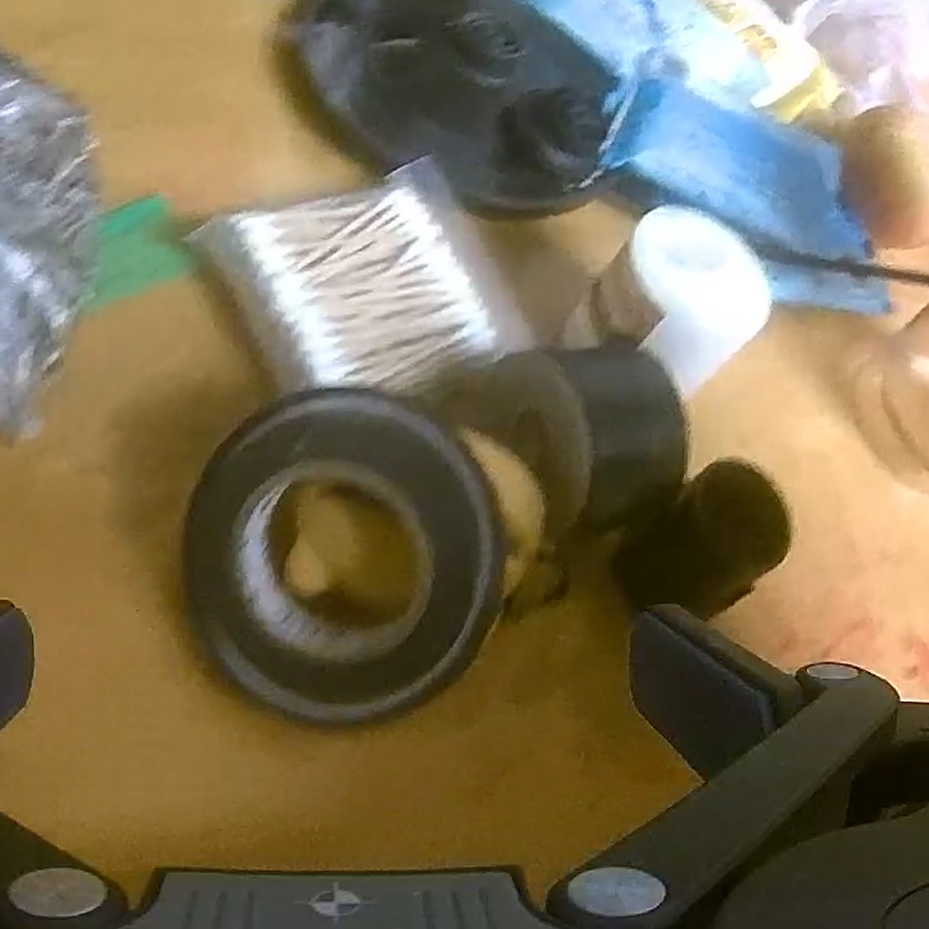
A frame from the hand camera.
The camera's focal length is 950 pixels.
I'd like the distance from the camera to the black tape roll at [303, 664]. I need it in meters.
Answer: 0.205 m
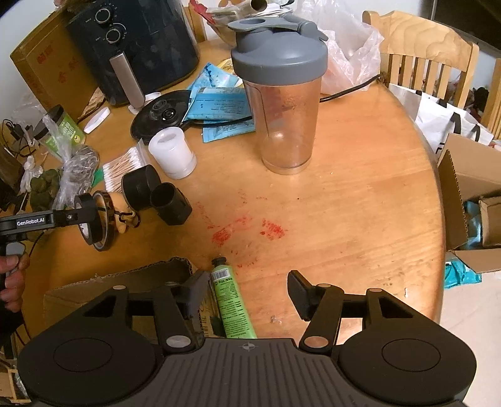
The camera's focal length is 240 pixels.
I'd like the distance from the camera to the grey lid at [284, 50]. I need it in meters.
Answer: 0.154 m
